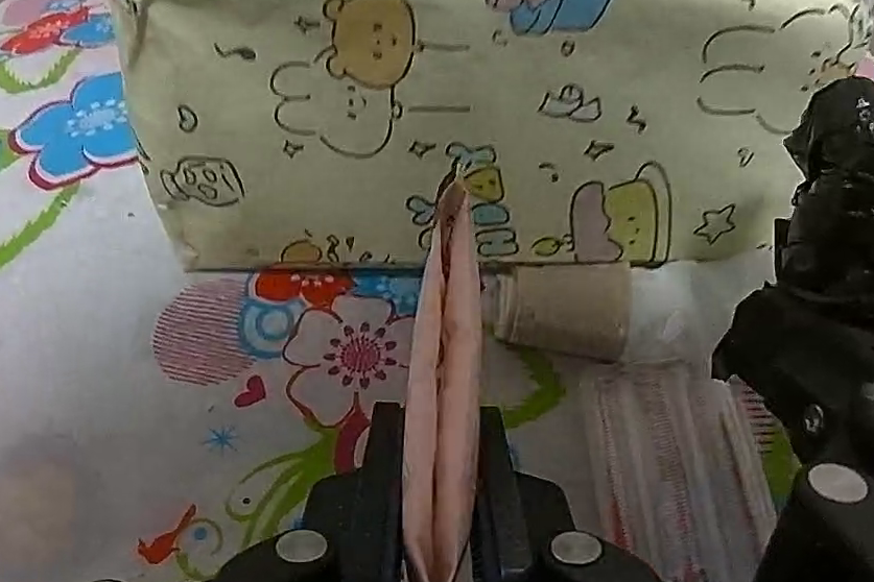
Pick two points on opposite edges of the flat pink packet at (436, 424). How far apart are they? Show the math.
True span ≈ 1.1 cm
Endpoints: (404, 423), (478, 426)
Span in pixels = sqrt((478 - 404)^2 + (426 - 423)^2) = 74 px
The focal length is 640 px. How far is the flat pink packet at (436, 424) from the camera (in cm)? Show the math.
Distance from the camera = focal length * true span / span in pixels = 640 * 1.1 / 74 = 9.5 cm
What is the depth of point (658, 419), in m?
0.16
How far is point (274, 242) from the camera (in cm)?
17.5
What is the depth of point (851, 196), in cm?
10.2
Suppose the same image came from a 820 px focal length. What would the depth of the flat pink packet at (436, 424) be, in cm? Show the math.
Distance from the camera = focal length * true span / span in pixels = 820 * 1.1 / 74 = 12.2 cm
